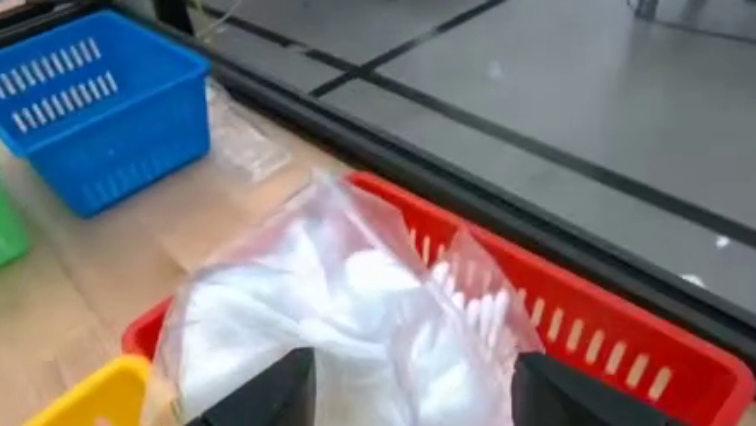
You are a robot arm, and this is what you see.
The small red plastic basket near (611, 349) sits 9.4 cm from the gripper's fingertips.
